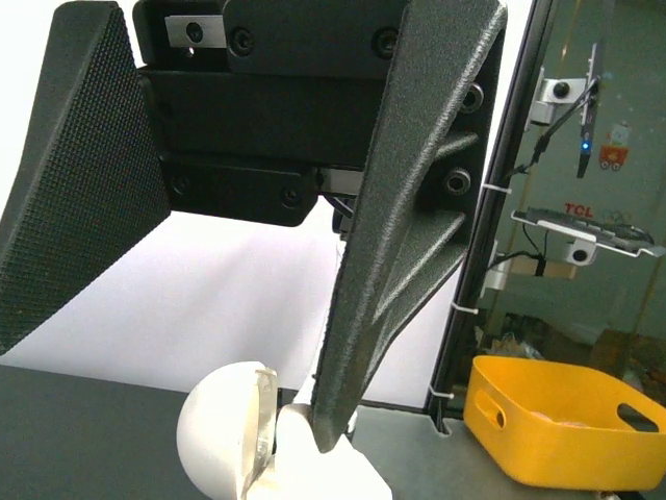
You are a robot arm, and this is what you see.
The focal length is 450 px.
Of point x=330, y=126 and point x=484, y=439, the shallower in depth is point x=330, y=126.
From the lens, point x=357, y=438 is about 27.5 inches away.
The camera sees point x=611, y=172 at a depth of 104.5 inches.
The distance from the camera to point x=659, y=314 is 114.7 inches.
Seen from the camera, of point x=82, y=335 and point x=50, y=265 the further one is point x=82, y=335.
